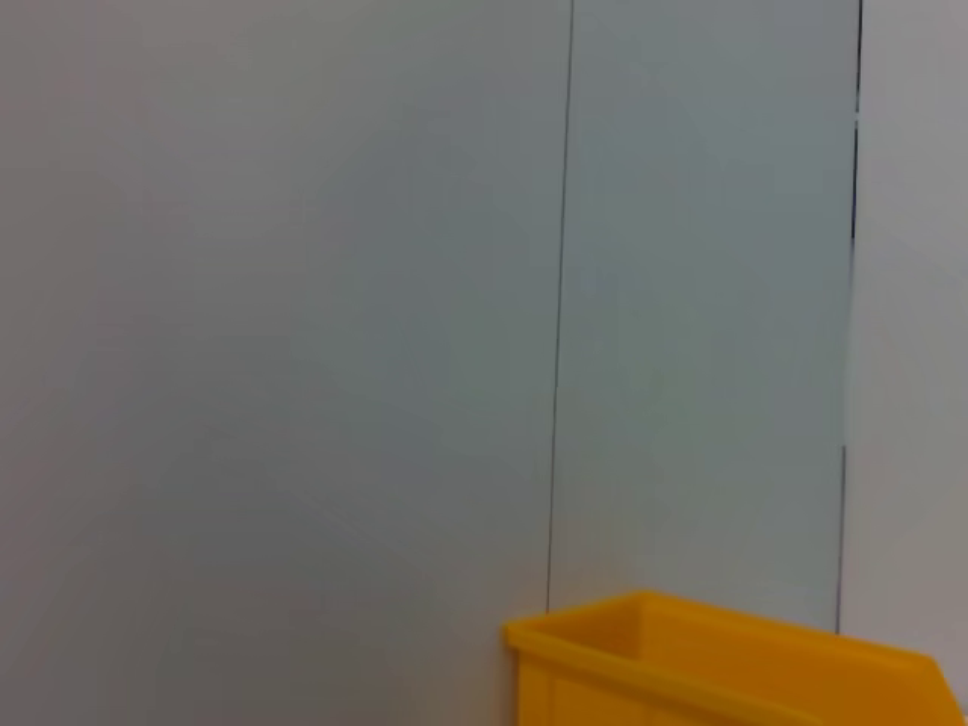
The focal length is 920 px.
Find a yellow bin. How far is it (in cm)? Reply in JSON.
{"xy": [726, 664], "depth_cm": 55.8}
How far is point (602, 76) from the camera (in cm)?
57.9
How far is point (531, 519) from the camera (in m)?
0.54
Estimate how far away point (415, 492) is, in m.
0.47
